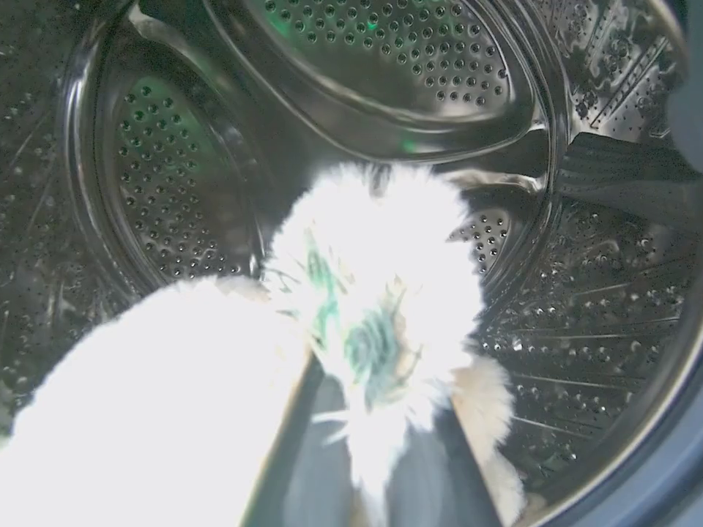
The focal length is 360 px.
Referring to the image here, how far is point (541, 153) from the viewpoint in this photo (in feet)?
1.296

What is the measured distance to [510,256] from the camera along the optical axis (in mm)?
427

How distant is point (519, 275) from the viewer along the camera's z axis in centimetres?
41.9

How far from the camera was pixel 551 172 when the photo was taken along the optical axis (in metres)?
0.393
